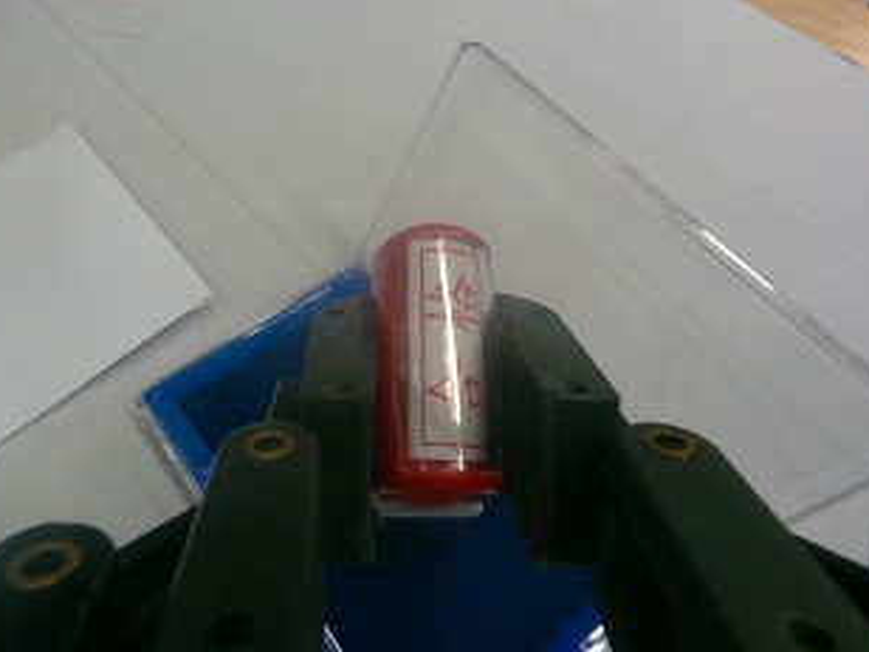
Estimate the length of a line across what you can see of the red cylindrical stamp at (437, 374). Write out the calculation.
Physical size ≈ 4.2 cm
Edge pixels: (435, 224), (439, 503)
Apparent size = sqrt((439 - 435)^2 + (503 - 224)^2) = 279 px
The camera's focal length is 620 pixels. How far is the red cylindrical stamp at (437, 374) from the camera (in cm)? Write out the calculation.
Distance from the camera = focal length * physical size / apparent size = 620 * 4.2 / 279 = 9.3 cm
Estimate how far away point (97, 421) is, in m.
0.195
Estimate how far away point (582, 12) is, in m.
0.323
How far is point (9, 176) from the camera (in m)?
0.239
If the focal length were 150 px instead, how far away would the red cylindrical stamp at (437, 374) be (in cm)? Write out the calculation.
Distance from the camera = focal length * physical size / apparent size = 150 * 4.2 / 279 = 2.3 cm
